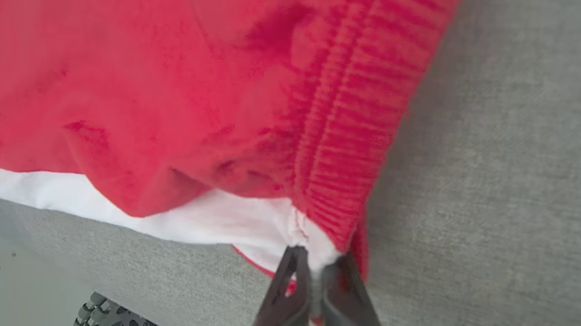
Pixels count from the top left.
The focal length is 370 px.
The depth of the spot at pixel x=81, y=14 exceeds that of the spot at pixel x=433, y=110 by 80 millimeters.
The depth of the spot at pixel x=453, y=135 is 97 millimeters.
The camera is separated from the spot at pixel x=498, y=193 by 90 millimeters.
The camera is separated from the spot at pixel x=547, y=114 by 84 millimeters.
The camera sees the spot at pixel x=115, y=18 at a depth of 165 millimeters.
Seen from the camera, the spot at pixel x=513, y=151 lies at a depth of 88 millimeters.
